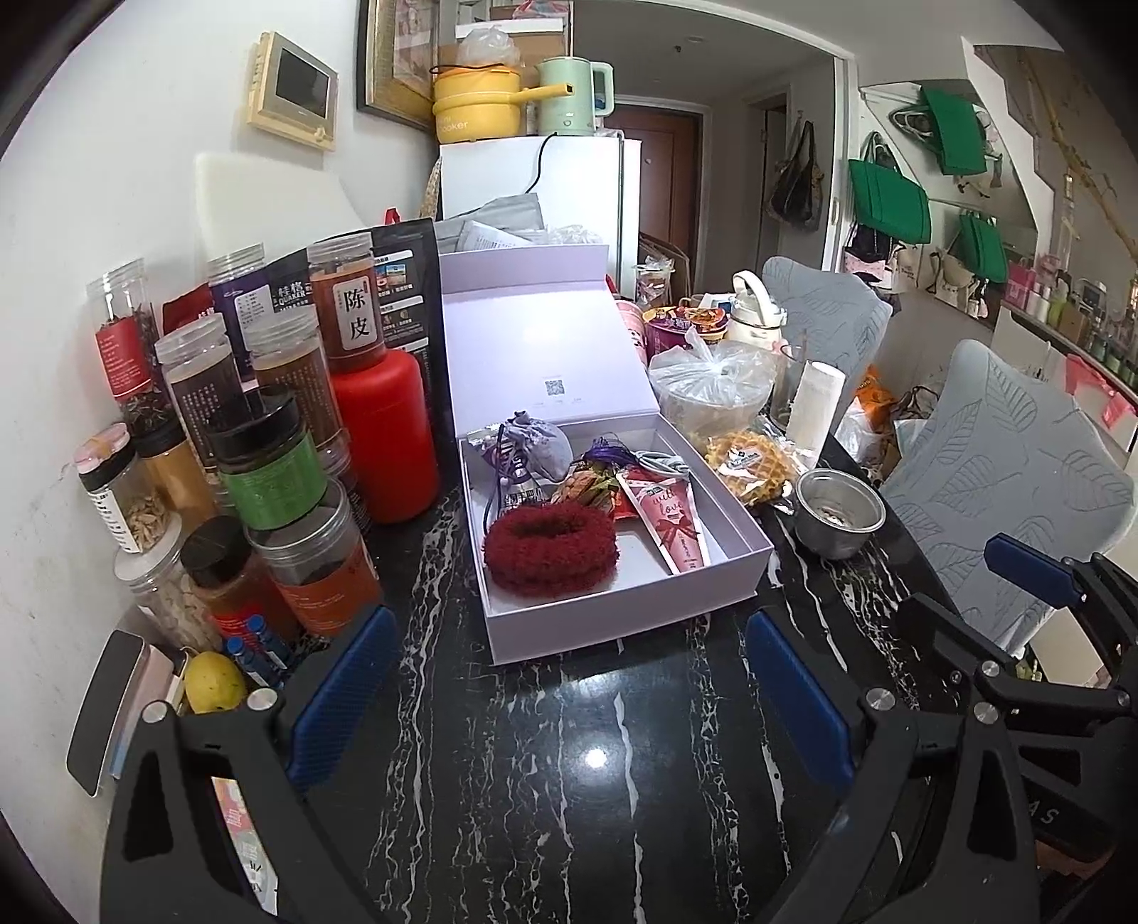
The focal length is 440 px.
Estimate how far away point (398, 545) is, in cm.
38.6
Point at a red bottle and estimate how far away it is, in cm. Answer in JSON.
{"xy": [385, 434], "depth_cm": 35.2}
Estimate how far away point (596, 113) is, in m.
0.835
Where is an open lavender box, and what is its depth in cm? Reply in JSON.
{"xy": [726, 576], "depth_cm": 30.6}
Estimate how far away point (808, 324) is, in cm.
76.2
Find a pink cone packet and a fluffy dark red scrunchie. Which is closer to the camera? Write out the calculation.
Pink cone packet: at (669, 523), depth ≈ 37.0 cm
Fluffy dark red scrunchie: at (550, 548), depth ≈ 32.0 cm
Depths: 32.0 < 37.0
Closer to the camera: fluffy dark red scrunchie
